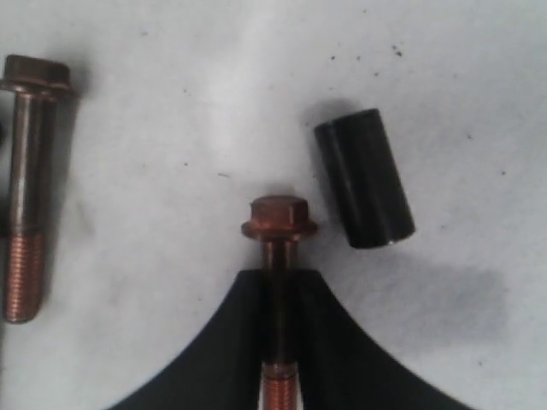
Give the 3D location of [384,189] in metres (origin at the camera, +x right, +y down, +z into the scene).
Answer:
(0.027, 0.001, 0.102)

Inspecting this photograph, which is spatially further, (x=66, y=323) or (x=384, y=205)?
(x=66, y=323)

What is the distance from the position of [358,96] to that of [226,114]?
3.8cm

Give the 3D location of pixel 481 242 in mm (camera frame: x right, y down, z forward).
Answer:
(59, 16, 121)

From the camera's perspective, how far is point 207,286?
124 millimetres

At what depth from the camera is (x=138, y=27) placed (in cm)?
12.0

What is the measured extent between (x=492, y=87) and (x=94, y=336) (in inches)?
5.28

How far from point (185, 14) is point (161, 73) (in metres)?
0.018

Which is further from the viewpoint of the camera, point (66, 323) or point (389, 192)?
point (66, 323)

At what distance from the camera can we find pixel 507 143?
119mm

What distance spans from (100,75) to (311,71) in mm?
60

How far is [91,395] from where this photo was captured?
12.7 cm

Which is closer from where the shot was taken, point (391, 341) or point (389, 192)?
point (389, 192)

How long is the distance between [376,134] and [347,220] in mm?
23

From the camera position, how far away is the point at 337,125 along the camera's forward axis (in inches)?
4.00

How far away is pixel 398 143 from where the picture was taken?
12.0cm

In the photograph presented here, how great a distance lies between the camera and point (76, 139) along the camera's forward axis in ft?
0.401

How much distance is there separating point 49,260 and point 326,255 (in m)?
0.081

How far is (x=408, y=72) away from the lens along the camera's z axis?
0.390 feet

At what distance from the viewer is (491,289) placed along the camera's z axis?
0.398ft

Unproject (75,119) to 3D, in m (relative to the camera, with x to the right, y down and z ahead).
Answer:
(-0.057, -0.020, 0.122)
